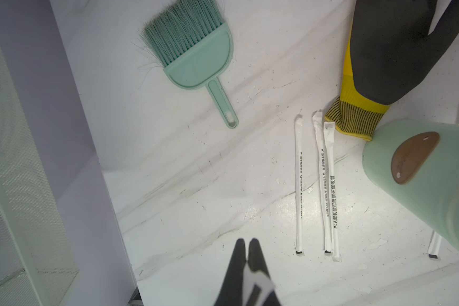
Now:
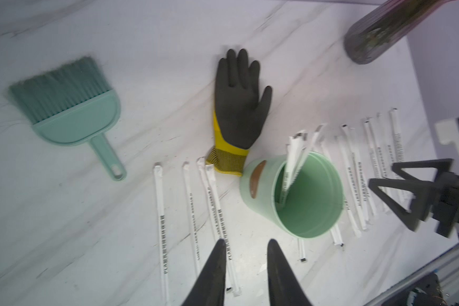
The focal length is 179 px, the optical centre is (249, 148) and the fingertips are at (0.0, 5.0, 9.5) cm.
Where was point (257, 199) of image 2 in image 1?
[405, 185]
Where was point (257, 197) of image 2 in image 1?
[407, 183]
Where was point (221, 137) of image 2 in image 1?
[352, 85]
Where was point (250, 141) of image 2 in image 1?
[399, 92]
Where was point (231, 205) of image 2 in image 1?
[347, 173]
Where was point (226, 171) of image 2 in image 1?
[350, 133]
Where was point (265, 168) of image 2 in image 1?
[437, 147]
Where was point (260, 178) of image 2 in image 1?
[425, 161]
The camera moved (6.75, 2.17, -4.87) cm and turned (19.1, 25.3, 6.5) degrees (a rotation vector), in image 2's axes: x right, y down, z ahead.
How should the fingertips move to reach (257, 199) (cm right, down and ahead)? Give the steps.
Match in image 1: (405, 185)
Lens distortion: small
Without the rotation = (405, 185) rotated by (-19.1, -25.3, -6.5) degrees = (313, 225)
Parallax in x = 313 − 257 = 56 px
Pixels from centre = 313 − 249 = 64 px
Depth = (focal length × move right − pixels from centre × move ahead) ÷ parallax = (179 × 6.75 − 64 × (-4.87)) ÷ 56 = (1208.25 − (-311.68)) ÷ 56 = 1519.93 ÷ 56 = 27.1 cm
Right of the camera ≈ 1.2 cm
Down from the camera ≈ 7.3 cm
From the fingertips = (right, down, depth) − fingertips = (1.2, 7.3, 27.1) − (0.0, 5.0, 9.5) = (1.2, 2.3, 17.6) cm
Is that point where the fingertips would close? no
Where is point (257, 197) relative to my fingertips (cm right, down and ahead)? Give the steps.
Match in image 1: (407, 183)
Lens distortion: small
Without the rotation = (407, 183) rotated by (-19.1, -25.3, -6.5) degrees = (314, 223)
Parallax in x = 314 − 257 = 57 px
Pixels from centre = 314 − 249 = 65 px
Depth = (focal length × move right − pixels from centre × move ahead) ÷ parallax = (179 × 6.75 − 65 × (-4.87)) ÷ 57 = (1208.25 − (-316.55)) ÷ 57 = 1524.8 ÷ 57 = 26.8 cm
Right of the camera ≈ 1.3 cm
Down from the camera ≈ 7.0 cm
From the fingertips = (right, down, depth) − fingertips = (1.3, 7.0, 26.8) − (0.0, 5.0, 9.5) = (1.3, 2.0, 17.3) cm
Is that point where the fingertips would close? no
